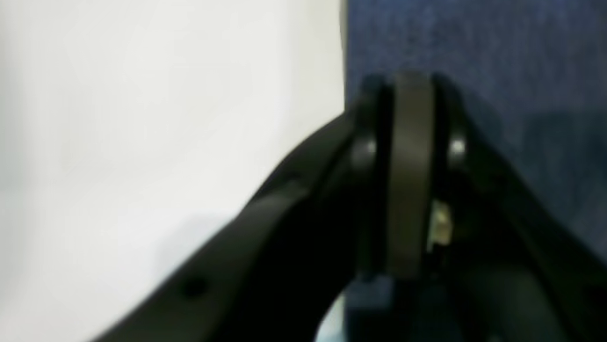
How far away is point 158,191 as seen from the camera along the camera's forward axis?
13.0cm

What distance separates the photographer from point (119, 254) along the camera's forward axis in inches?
5.19

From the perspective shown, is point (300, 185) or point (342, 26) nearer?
point (300, 185)

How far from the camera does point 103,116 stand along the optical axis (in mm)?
133

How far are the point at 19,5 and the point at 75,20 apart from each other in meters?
0.01

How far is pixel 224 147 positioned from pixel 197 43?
27 millimetres

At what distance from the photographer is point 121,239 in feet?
0.43

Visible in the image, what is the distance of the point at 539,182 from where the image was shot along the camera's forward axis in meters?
0.11

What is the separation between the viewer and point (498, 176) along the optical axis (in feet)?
0.27

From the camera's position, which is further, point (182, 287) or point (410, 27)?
point (410, 27)

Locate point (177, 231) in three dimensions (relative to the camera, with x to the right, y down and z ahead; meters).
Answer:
(-0.030, 0.015, 0.129)

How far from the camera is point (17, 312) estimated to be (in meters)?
0.14

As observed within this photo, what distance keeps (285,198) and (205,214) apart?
49mm

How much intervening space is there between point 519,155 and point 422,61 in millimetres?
32

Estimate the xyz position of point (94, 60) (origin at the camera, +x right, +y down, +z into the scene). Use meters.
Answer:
(-0.051, -0.028, 0.133)

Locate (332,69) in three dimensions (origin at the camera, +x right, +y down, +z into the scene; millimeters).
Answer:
(8, -26, 120)

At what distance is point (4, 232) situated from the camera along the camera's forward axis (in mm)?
138

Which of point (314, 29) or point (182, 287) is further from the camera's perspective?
point (314, 29)

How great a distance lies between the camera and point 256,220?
0.08 metres

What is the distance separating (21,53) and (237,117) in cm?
5.8

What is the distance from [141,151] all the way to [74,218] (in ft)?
0.08
